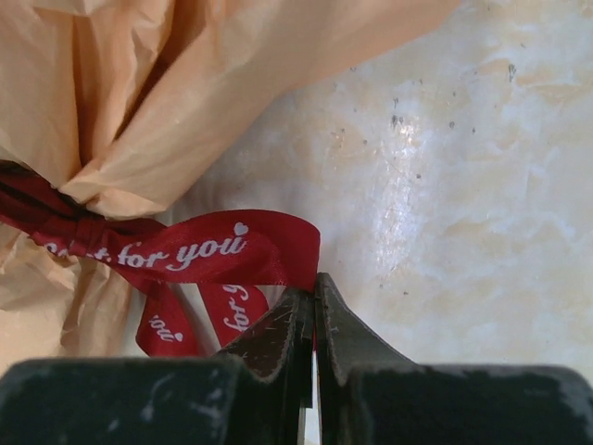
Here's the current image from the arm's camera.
Is the surface at [395, 104] nearer to the camera than the surface at [6, 181], or the other way round? Use a full sentence.
Between the surface at [6, 181] and the surface at [395, 104], the one closer to the camera is the surface at [6, 181].
Is the surface at [120, 25] nearer to the camera than the surface at [325, 187], or the other way round? Use a full sentence.
Between the surface at [325, 187] and the surface at [120, 25], the one closer to the camera is the surface at [120, 25].
Is the surface at [144, 191] nearer to the camera than the surface at [574, 157], or the other way round? Use a full sentence.
Between the surface at [574, 157] and the surface at [144, 191], the one closer to the camera is the surface at [144, 191].
8 cm — is the surface at [513, 63] closer than that to the camera? (Y/N)
N
The surface at [144, 191] is how far from the surface at [395, 104]? A rough figure will do. Use a full sentence.
The distance from the surface at [395, 104] to the surface at [144, 191] is 11 cm.
